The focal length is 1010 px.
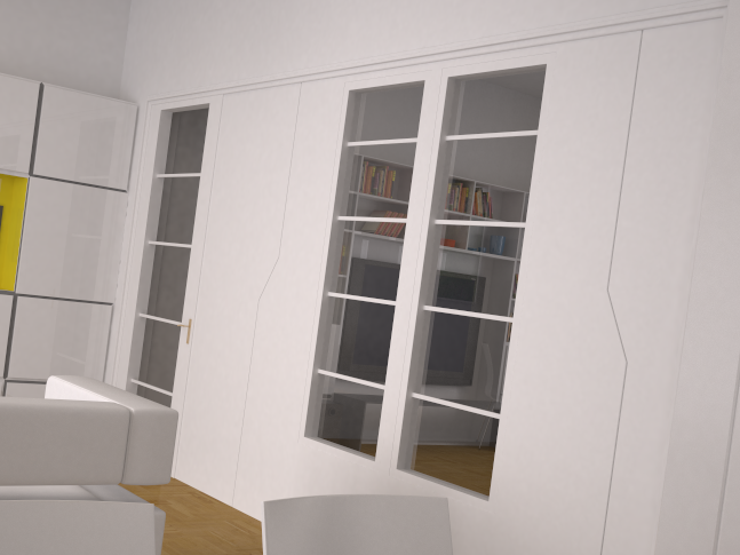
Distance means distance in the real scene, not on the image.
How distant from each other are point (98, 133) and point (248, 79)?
5.22 feet

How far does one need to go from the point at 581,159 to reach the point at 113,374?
4231 mm

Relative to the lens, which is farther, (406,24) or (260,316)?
(260,316)

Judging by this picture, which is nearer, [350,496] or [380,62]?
[350,496]

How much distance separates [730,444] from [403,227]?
2.08 metres

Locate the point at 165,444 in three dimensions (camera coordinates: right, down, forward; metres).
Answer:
(-0.70, 0.57, 3.42)

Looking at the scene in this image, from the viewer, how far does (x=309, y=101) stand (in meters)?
5.63

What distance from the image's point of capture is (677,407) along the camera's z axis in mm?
3443

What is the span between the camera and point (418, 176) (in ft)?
15.9

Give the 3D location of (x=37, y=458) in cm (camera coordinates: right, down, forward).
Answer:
(-105, 57, 313)

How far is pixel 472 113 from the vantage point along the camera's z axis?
4669 mm

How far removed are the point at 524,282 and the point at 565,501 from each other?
0.90 metres

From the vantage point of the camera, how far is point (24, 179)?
694 centimetres

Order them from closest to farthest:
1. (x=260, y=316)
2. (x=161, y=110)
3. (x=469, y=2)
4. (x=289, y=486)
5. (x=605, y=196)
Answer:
1. (x=605, y=196)
2. (x=469, y=2)
3. (x=289, y=486)
4. (x=260, y=316)
5. (x=161, y=110)

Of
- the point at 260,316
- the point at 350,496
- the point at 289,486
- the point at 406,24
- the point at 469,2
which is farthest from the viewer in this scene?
the point at 260,316

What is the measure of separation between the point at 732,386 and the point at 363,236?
7.56 ft

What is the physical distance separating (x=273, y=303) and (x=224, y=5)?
6.91ft

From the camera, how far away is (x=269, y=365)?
5.66 m

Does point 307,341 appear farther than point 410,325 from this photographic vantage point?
Yes

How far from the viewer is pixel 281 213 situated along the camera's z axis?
5.72 metres

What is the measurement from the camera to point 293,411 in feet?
17.8

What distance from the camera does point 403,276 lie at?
485 centimetres

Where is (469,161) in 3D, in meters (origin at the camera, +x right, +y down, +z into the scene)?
(0.45, -0.52, 4.65)
